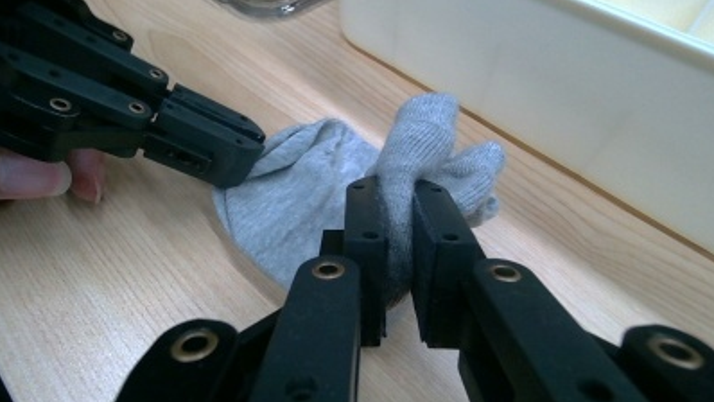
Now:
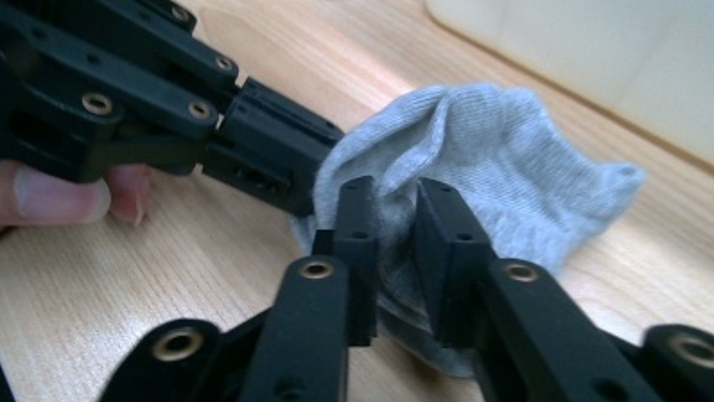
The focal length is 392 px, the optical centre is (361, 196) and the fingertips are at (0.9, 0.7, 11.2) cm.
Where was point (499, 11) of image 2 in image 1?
[392, 37]
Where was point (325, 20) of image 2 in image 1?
[257, 41]
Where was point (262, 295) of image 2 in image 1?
[190, 261]
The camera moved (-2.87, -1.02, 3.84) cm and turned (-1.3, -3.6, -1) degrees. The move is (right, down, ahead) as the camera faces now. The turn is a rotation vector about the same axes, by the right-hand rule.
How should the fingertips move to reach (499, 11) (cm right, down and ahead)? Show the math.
Same point in image 1: (392, 37)
Lens distortion: small
Without the rotation = (392, 37) rotated by (1.3, 3.6, 1) degrees = (420, 26)
Parallax in x = 420 - 499 = -79 px
Pixels from centre = 420 - 361 = 59 px
Depth = (focal length * move right - pixels from centre * move ahead) / parallax = (392 * (-2.87) - 59 * 3.84) / (-79) = (-1125.04 - 226.56) / (-79) = -1351.6 / (-79) = 17.1 cm
Right of the camera = (x - centre x) * depth / focal length = (499 - 361) * 17.1 / 392 = 6.0 cm
Down from the camera = (y - centre y) * depth / focal length = (11 - 196) * 17.1 / 392 = -8.1 cm
Offset = (right, down, depth) - fingertips = (6.0, -8.1, 17.1) - (0.9, 0.7, 11.2) = (5.1, -8.8, 5.9) cm
Is that point where the fingertips would close? no
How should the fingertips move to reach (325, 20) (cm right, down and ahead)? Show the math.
Same point in image 1: (257, 41)
Lens distortion: small
Without the rotation = (257, 41) rotated by (1.3, 3.6, 1) degrees = (285, 31)
Parallax in x = 285 - 325 = -40 px
Pixels from centre = 285 - 361 = -76 px
Depth = (focal length * move right - pixels from centre * move ahead) / parallax = (392 * (-2.87) - (-76) * 3.84) / (-40) = (-1125.04 - (-291.84)) / (-40) = -833.2 / (-40) = 20.8 cm
Right of the camera = (x - centre x) * depth / focal length = (325 - 361) * 20.8 / 392 = -1.9 cm
Down from the camera = (y - centre y) * depth / focal length = (20 - 196) * 20.8 / 392 = -9.3 cm
Offset = (right, down, depth) - fingertips = (-1.9, -9.3, 20.8) - (0.9, 0.7, 11.2) = (-2.8, -10.0, 9.6) cm
Is that point where the fingertips would close? no
